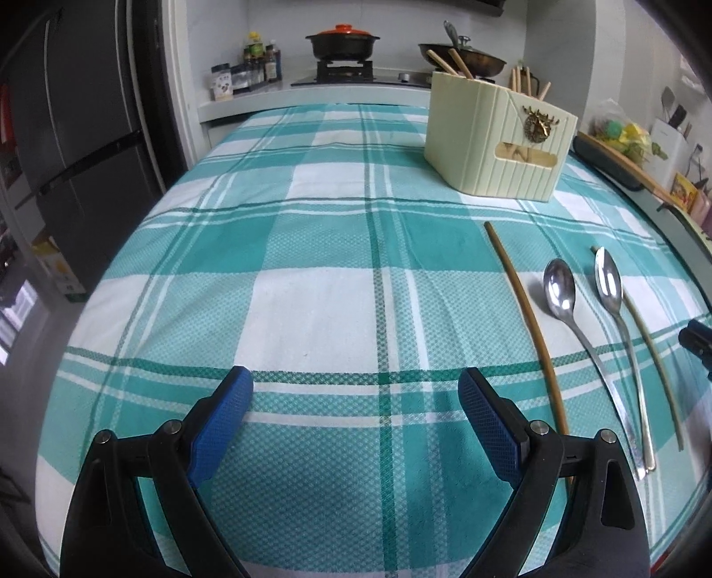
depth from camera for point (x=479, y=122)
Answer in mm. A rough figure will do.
204 mm
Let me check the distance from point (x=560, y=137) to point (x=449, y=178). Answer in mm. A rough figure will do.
152 mm
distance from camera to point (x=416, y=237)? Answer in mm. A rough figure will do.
209 mm
